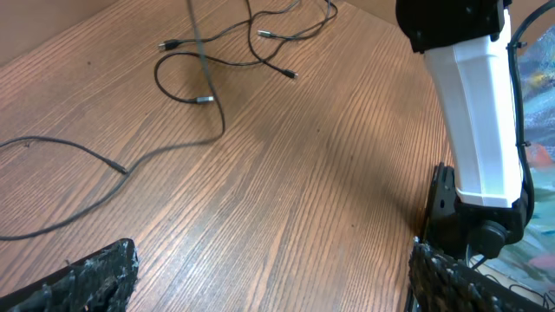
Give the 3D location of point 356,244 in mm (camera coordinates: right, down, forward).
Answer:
(120, 135, 429)

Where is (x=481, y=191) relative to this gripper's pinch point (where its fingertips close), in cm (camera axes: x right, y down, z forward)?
(22.7, 0.5, 21.5)

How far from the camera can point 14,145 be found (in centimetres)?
40.8

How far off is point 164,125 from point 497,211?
48.1 centimetres

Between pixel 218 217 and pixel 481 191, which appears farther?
pixel 218 217

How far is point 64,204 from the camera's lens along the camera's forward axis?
0.380 meters

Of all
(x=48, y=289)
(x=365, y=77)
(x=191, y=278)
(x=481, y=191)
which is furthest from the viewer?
(x=365, y=77)

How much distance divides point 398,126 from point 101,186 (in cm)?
53.8

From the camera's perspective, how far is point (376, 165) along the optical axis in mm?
512

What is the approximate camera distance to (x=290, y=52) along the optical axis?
0.625m

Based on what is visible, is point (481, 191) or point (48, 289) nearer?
point (48, 289)

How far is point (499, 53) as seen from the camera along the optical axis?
0.751 ft

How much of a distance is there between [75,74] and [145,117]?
15.6 centimetres

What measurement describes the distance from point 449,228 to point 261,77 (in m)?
0.416

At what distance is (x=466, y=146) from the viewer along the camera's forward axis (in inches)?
11.23

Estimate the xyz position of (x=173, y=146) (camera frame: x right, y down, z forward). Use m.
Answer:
(-0.170, -0.016, 0.454)

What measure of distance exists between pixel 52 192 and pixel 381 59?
69.2 cm

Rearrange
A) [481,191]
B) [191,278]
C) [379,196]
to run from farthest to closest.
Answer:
[379,196]
[191,278]
[481,191]

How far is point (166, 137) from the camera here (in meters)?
0.461

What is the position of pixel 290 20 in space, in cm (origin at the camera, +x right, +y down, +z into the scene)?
(3.1, -33.4, 68.7)

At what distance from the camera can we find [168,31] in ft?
1.928

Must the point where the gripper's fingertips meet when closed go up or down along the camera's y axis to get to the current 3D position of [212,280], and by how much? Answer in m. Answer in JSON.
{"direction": "down", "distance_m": 0.129}

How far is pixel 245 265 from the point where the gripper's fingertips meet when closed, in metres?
0.315

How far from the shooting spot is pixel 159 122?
0.472 m

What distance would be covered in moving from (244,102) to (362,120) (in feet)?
0.767

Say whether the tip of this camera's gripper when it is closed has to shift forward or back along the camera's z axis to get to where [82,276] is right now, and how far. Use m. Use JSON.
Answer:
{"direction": "back", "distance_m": 0.026}

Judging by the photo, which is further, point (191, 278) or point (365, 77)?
point (365, 77)
